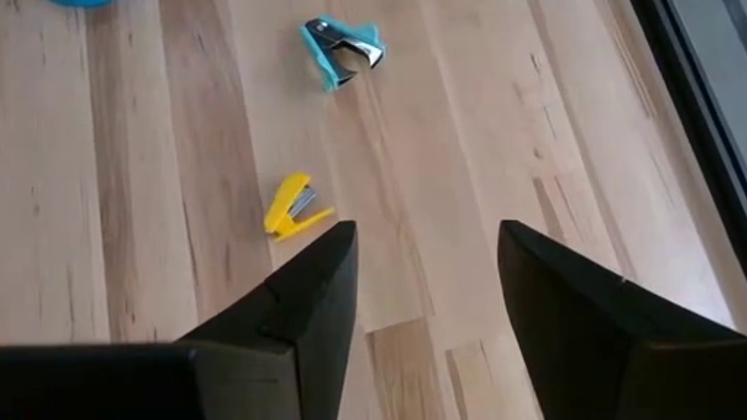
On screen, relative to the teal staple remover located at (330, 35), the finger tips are lower.
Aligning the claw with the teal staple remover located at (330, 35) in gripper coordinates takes 50 millimeters to the left and 22 millimeters up.
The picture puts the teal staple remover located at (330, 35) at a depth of 312 millimeters.
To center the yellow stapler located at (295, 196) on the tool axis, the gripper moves 66 millimeters to the left and 61 millimeters down.
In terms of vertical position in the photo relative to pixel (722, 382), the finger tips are further up.
